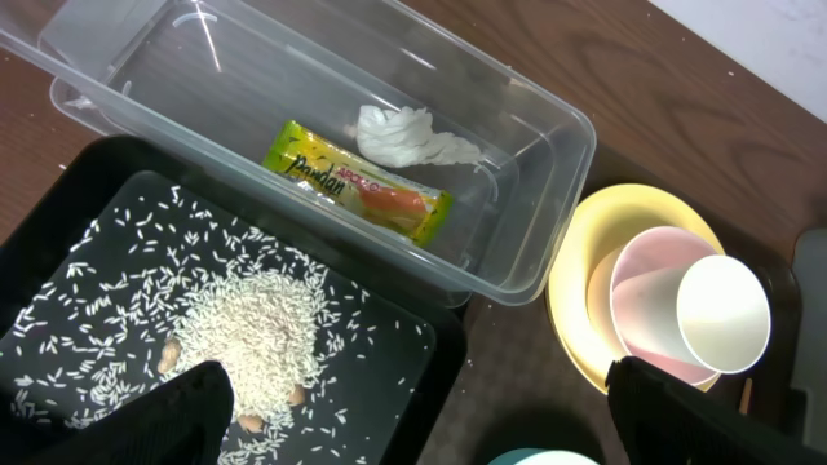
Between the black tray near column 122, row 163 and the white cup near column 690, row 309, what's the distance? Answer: Close to 39.0 centimeters.
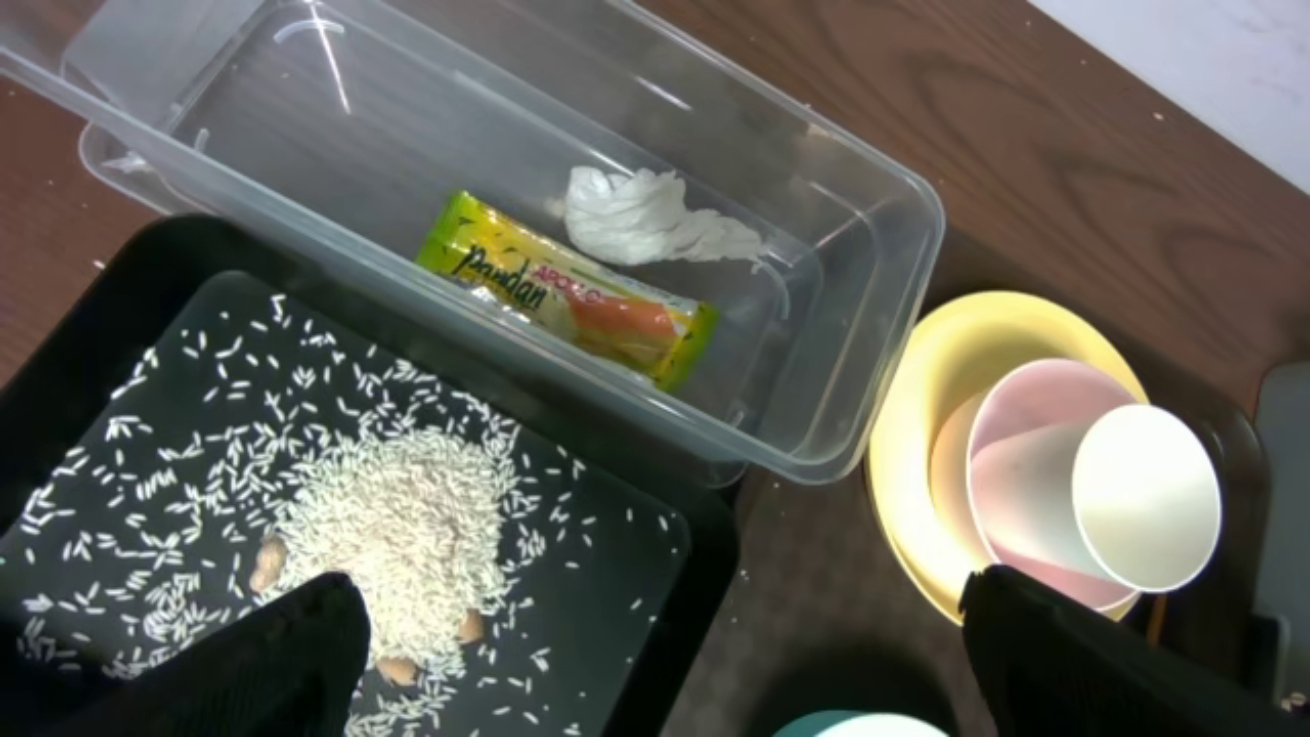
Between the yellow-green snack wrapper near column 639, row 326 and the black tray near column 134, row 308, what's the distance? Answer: Close to 20.9 centimeters.
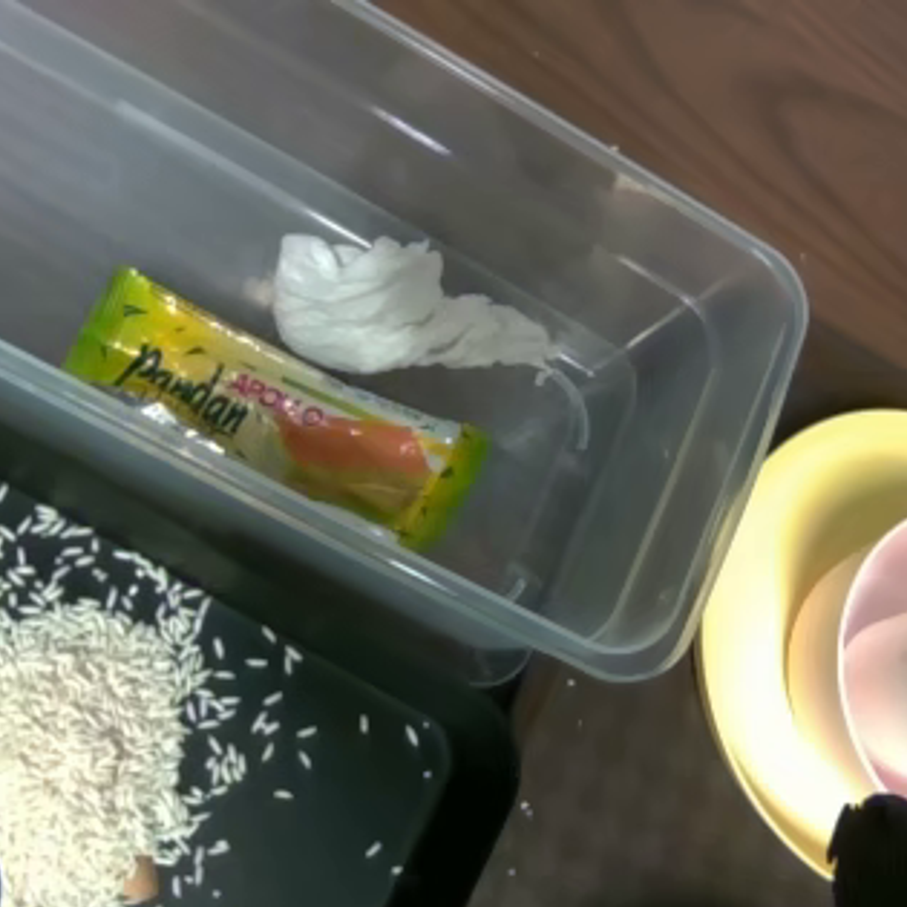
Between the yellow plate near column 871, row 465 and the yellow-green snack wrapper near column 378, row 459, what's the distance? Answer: Close to 20.1 centimeters.
